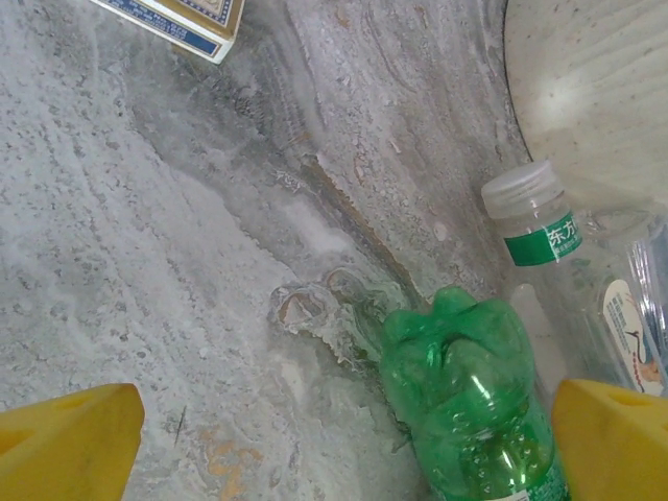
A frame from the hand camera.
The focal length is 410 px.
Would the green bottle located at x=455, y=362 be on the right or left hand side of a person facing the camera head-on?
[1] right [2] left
2
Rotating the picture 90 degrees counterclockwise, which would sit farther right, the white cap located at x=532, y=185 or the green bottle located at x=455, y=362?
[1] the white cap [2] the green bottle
2
